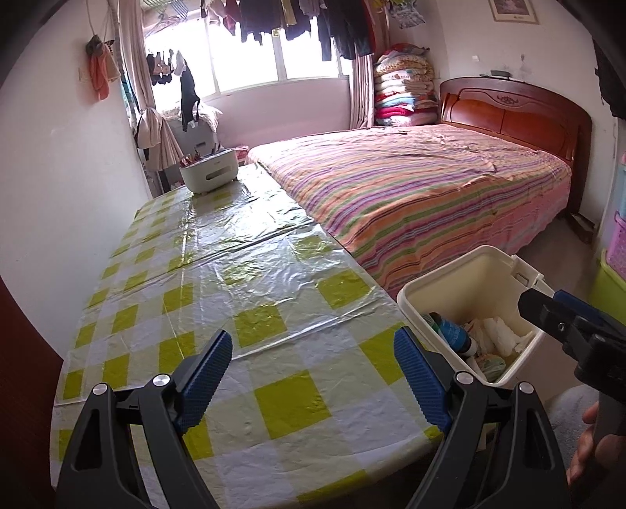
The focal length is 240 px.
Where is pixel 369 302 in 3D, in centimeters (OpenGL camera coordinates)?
(6.8, -4.3, -27.6)

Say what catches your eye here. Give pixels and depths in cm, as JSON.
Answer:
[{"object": "blue-labelled bottle", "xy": [454, 333], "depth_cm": 28.9}, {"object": "white holder", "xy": [209, 174], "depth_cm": 72.7}, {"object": "bed", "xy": [411, 188], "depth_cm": 51.9}, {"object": "cream plastic bin", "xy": [497, 269], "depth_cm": 30.7}, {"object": "yellow-checked table", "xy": [234, 274], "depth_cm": 36.2}]

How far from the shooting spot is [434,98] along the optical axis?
201.5 cm

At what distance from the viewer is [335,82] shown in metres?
2.374

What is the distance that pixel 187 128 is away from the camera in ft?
5.250

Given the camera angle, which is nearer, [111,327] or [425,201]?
[111,327]

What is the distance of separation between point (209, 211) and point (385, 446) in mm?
659

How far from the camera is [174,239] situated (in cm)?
50.9

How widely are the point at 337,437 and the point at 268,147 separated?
1561 mm

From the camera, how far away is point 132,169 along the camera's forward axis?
112.4 centimetres

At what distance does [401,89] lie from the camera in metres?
2.007

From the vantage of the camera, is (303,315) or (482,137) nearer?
(303,315)

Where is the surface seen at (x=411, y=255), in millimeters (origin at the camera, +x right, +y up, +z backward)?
(213, 22, -490)

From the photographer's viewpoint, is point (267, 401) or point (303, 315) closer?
point (267, 401)

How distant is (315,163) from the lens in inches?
32.57

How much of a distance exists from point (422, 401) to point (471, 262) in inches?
12.12

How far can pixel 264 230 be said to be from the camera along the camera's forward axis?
0.466 m

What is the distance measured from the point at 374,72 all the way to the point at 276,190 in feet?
9.038
